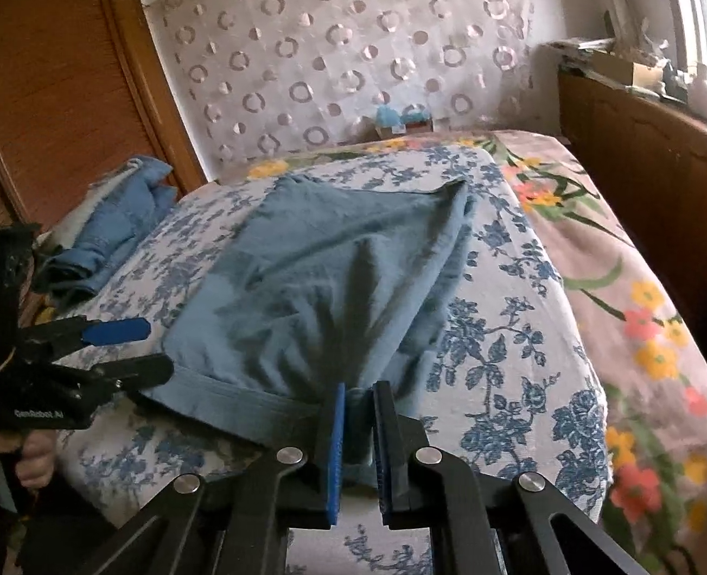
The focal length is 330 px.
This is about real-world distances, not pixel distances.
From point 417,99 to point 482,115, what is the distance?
1.252 feet

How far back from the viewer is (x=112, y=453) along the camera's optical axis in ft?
0.591

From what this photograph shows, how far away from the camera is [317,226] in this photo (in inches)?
11.84

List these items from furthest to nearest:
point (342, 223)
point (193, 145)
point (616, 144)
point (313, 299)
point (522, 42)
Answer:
point (193, 145)
point (522, 42)
point (616, 144)
point (342, 223)
point (313, 299)

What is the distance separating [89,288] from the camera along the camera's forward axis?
14.63 inches

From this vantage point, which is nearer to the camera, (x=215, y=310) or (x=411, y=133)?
(x=215, y=310)

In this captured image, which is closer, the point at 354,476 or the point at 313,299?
the point at 354,476

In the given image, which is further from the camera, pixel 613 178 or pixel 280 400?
pixel 613 178

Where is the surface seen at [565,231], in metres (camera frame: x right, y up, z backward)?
(0.461, 0.130, -0.652)

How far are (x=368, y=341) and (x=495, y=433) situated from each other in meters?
0.082

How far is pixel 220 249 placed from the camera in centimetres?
35.4

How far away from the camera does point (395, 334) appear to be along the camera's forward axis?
18.8 centimetres

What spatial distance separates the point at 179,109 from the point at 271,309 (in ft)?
7.794

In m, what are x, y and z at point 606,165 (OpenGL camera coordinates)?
(1.212, 0.614, -1.268)

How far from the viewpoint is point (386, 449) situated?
0.267 feet

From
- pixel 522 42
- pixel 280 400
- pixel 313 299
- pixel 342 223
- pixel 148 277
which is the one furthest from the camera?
pixel 522 42

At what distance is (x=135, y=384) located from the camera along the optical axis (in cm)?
17.3

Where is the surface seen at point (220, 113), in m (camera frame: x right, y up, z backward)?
(-0.855, 1.144, -1.942)

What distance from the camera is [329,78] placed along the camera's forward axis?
1.755 m

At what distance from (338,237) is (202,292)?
0.387 feet

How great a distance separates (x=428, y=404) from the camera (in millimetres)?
161

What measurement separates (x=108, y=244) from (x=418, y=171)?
42.3cm
